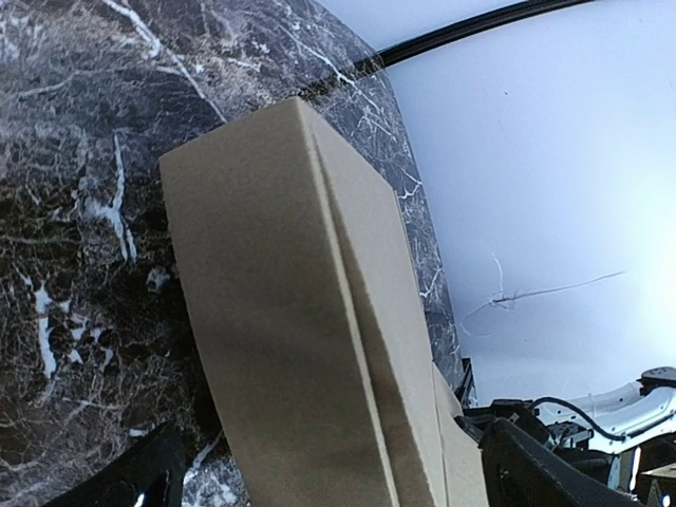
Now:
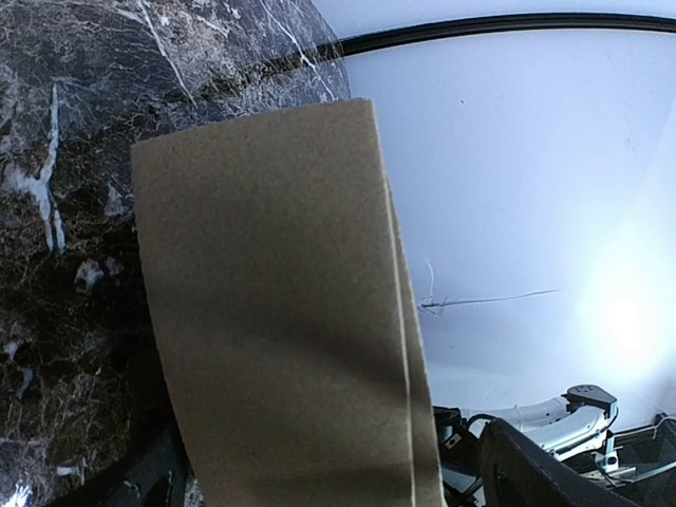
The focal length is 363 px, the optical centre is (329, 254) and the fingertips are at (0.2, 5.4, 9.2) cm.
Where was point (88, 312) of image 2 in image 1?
[158, 306]
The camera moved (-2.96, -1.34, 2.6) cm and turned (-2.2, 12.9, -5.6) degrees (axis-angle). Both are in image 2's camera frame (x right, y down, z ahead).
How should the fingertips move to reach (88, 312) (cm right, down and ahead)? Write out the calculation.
Same point in image 1: (158, 306)
Lens distortion: too large to triangulate
Depth by eye ≈ 12.7 cm
Right of the camera ≈ -10.0 cm
Down from the camera ≈ 2.4 cm
Offset = (right, down, depth) − fingertips = (-10.0, 2.4, 12.7) − (0.2, 5.4, 9.2) = (-10.2, -3.0, 3.5) cm
Is that point where the fingertips would close? no
